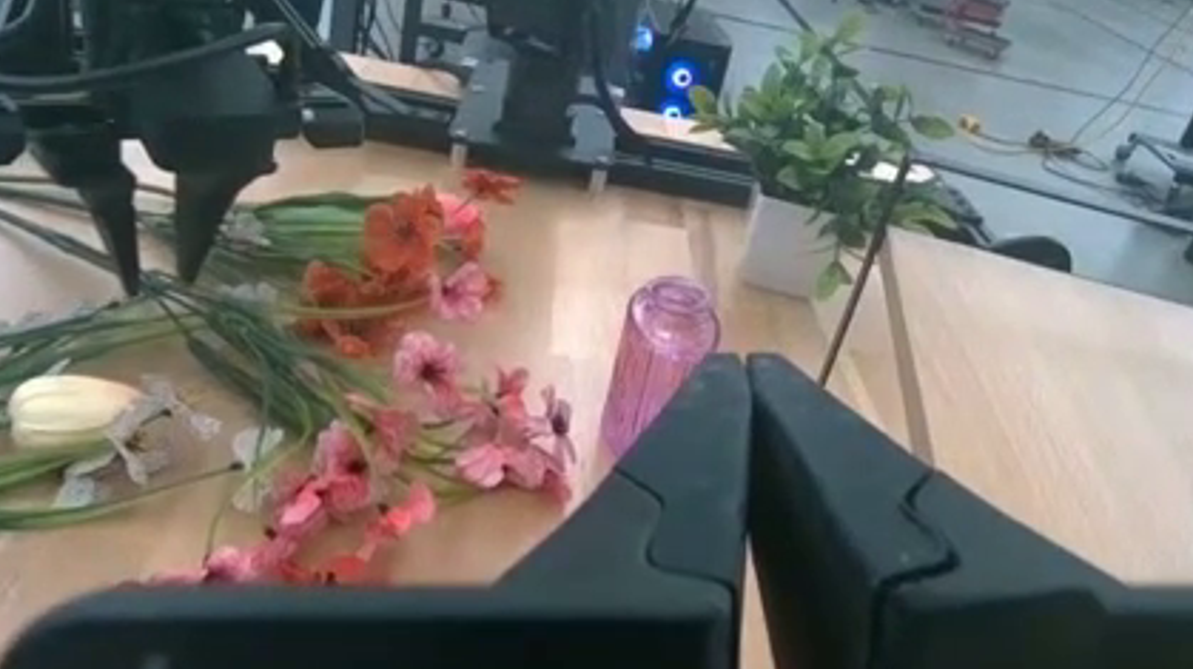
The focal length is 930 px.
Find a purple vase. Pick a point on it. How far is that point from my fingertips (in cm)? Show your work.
Where the fingertips would meet: pixel (749, 414), depth: about 10.9 cm
Purple vase: pixel (670, 328), depth: about 42.7 cm
Ahead = object depth - fingertip depth = 42.7 - 10.9 = 31.8 cm
Right of the fingertips: about -0.6 cm
Down from the fingertips: about 1.5 cm
Straight-line distance = sqrt(ahead^2 + right^2 + down^2) = sqrt(31.8^2 + (-0.6)^2 + 1.5^2) = 31.8 cm
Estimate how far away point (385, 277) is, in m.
0.454
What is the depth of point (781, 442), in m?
0.086
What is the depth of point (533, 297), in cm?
55.3
